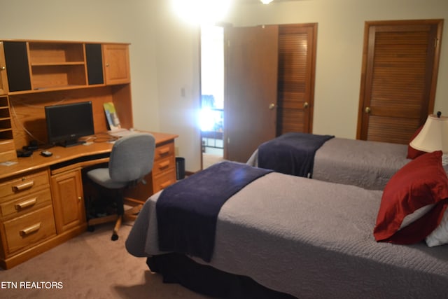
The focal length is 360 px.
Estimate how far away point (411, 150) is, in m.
3.072
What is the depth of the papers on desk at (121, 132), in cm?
392.6
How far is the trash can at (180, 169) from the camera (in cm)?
466.0
